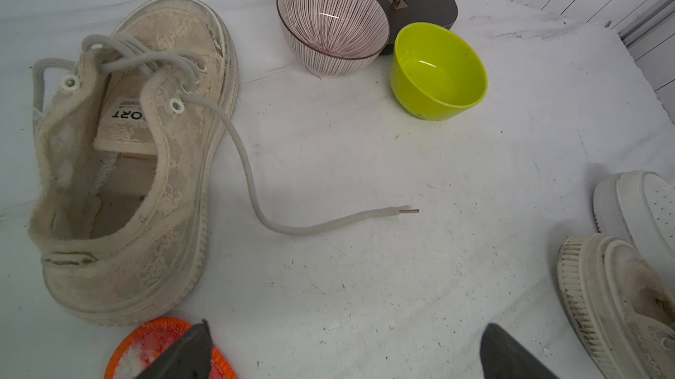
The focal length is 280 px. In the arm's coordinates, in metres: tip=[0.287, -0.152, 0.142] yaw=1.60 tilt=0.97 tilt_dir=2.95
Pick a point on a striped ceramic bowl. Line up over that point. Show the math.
Striped ceramic bowl: at (333, 19)
Where the gripper would land: (284, 331)
Gap right in the picture ≈ 0.027 m
Gap up in the picture ≈ 0.294 m
Picture right, in the arm's axes = (cos(yaw), sin(yaw)) = (cos(1.60), sin(1.60)) = (-0.029, 1.000)
Picture up, in the arm's axes = (-sin(yaw), cos(yaw)) = (-1.000, -0.029)
Move = gap right * picture right + gap up * picture up = 0.027 * (-0.029, 1.000) + 0.294 * (-1.000, -0.029) = (-0.295, 0.018) m
Target = tip + move = (0.287, -0.152) + (-0.295, 0.018) = (-0.008, -0.134) m
Distance to move = sqrt((-0.295)^2 + 0.018^2) = 0.296 m
Lined up before moving (within 0.02 m)? 0.296 >= 0.02, so no
